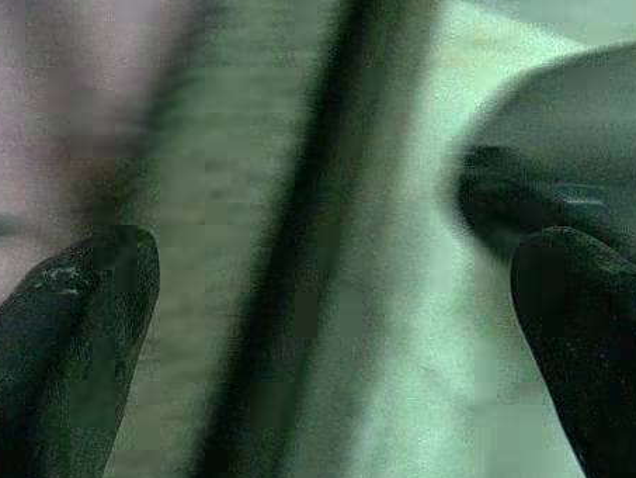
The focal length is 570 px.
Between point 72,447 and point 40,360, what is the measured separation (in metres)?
0.014

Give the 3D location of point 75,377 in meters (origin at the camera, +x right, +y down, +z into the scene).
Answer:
(-0.028, 0.016, 0.065)

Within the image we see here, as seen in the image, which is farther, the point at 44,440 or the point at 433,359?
the point at 433,359

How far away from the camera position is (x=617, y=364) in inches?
2.83

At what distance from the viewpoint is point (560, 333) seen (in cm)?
8.7

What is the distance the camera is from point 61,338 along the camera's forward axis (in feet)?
0.204

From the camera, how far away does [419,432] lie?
533 mm

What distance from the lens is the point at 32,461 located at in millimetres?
58

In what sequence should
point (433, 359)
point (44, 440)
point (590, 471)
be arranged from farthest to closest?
point (433, 359)
point (590, 471)
point (44, 440)

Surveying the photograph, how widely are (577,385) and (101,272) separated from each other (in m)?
0.068

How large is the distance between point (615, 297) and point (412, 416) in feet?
1.622

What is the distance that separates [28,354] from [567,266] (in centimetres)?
7.2

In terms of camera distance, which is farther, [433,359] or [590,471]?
[433,359]

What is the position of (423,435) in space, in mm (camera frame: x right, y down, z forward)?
(96, 179, 532)

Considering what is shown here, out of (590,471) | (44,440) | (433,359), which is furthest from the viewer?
(433,359)

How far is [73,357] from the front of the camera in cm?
6.4

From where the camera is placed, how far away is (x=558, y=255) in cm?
8.8

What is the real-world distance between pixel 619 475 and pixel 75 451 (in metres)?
0.067

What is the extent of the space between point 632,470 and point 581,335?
1.8cm

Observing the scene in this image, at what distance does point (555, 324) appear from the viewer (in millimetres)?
88

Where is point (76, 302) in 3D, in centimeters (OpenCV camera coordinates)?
(-2.9, 0.8, 6.7)

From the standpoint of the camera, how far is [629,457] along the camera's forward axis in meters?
0.071
